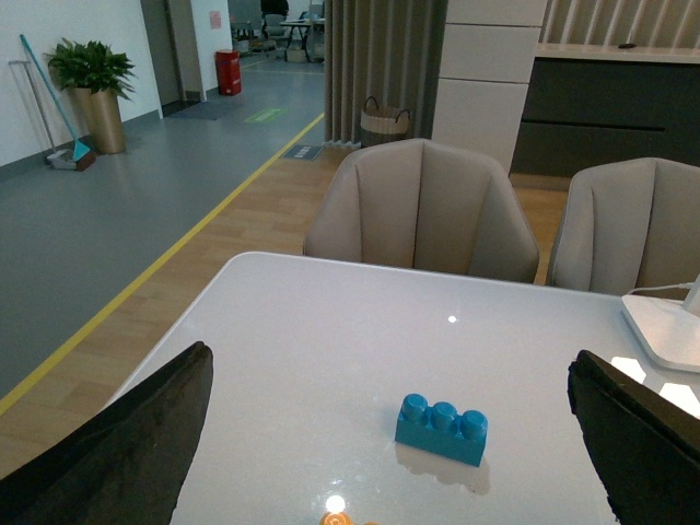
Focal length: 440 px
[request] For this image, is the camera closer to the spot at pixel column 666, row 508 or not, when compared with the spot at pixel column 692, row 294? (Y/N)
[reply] Y
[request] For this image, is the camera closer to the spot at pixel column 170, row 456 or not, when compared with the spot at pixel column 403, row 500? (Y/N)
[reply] Y
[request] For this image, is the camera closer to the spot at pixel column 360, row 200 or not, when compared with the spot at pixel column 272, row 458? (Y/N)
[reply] N
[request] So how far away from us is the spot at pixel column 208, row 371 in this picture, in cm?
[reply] 9.8
